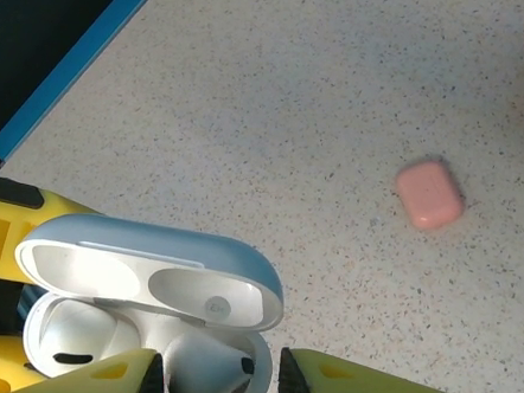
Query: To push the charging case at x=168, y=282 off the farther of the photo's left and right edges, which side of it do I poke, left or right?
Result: left
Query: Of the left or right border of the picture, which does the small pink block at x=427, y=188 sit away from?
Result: left
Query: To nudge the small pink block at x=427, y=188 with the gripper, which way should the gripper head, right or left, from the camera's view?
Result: right
